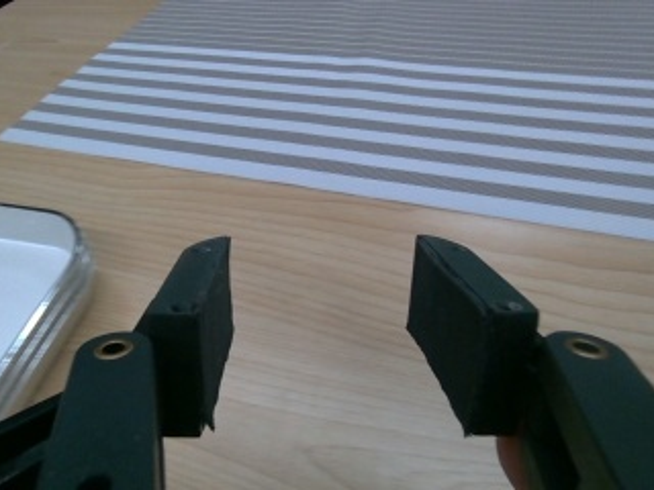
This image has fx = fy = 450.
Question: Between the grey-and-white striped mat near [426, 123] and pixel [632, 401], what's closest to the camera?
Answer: Should be pixel [632, 401].

